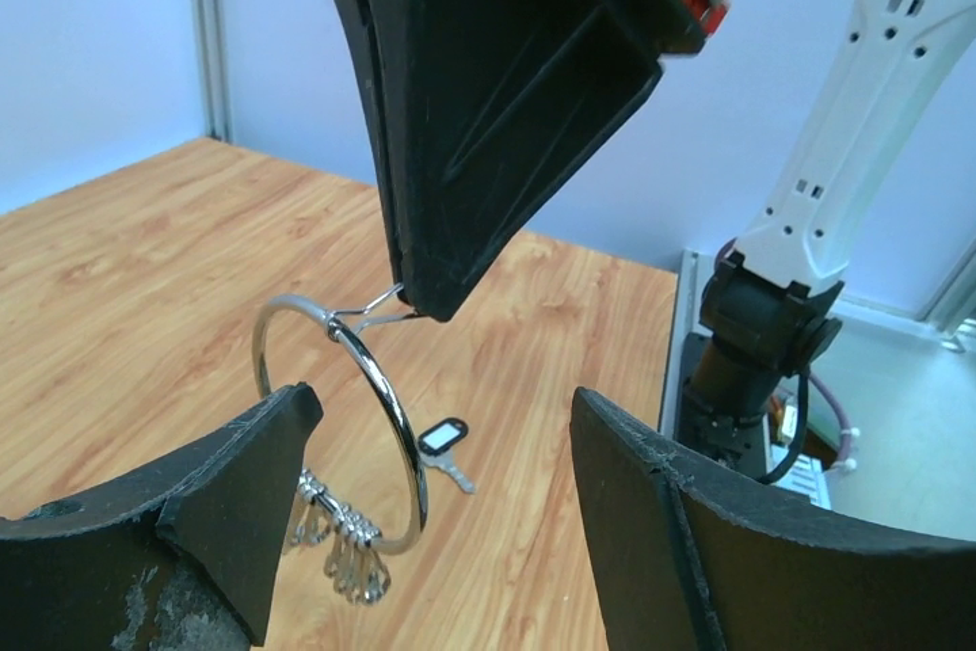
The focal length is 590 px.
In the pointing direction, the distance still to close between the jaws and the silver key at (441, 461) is 12 centimetres.
